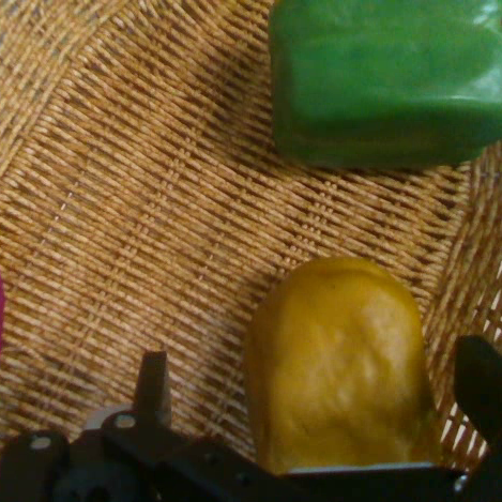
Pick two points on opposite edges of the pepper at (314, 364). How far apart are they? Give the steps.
Physical size ≈ 5.8 cm
Edge pixels: (245, 369), (424, 357)
Apparent size = √((424 − 245)² + (369 − 357)²) = 179 px
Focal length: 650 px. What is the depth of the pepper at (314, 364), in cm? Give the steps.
Depth = focal length × physical size ÷ apparent size = 650 × 5.8 ÷ 179 = 21.1 cm
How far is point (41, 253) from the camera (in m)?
0.264
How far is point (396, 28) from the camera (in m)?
0.211
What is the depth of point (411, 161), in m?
0.250
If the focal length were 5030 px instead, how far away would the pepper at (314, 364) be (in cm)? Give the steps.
Depth = focal length × physical size ÷ apparent size = 5030 × 5.8 ÷ 179 = 163.0 cm
